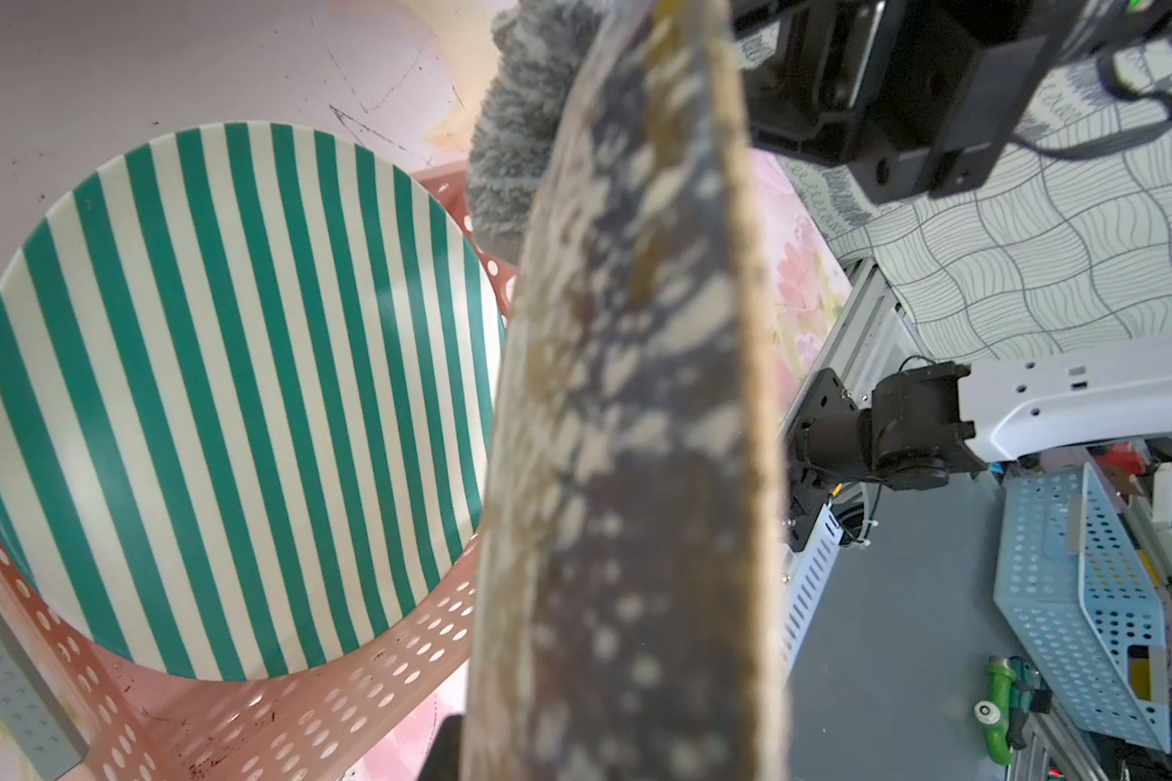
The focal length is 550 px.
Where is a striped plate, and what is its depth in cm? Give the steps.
Pixel: (243, 337)
Edges: (199, 677), (264, 124)
Apparent size = √((264 − 199)² + (677 − 124)²) = 557 px
Actual size ≈ 23.2 cm
Depth = focal length × actual size / apparent size = 550 × 23.2 / 557 = 22.9 cm
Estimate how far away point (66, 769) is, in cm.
18.4
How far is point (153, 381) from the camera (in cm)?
22.6
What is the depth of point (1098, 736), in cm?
72.1
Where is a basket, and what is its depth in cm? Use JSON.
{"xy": [1077, 600], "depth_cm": 59.6}
